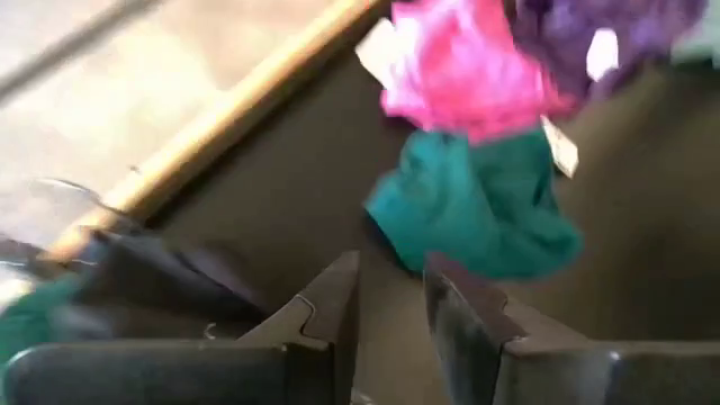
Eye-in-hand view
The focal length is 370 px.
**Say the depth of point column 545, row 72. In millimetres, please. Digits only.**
343

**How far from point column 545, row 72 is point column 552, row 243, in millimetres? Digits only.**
166

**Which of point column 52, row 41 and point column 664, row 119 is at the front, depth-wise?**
point column 664, row 119

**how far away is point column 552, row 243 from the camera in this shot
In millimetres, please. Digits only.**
289

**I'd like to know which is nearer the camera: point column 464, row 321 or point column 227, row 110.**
point column 464, row 321

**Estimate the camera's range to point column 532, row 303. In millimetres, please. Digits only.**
298

